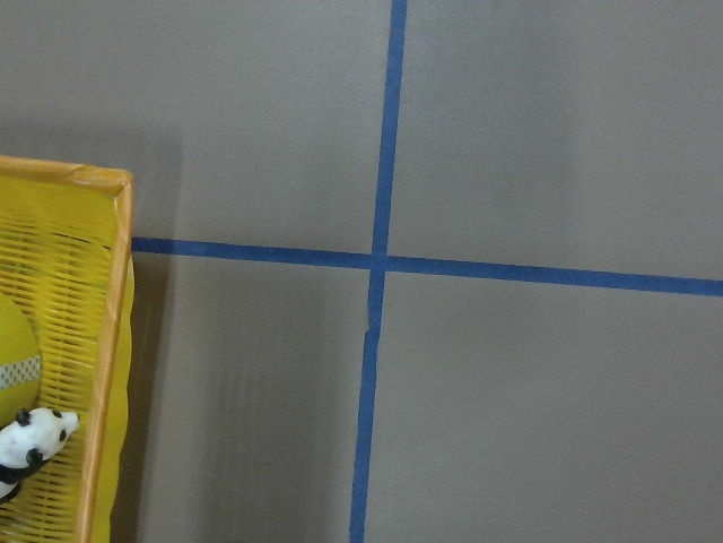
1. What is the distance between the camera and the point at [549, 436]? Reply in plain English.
Looks like 33.5cm.
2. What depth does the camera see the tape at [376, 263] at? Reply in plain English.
Around 34.5cm.
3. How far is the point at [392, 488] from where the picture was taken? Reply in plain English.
34.0cm.
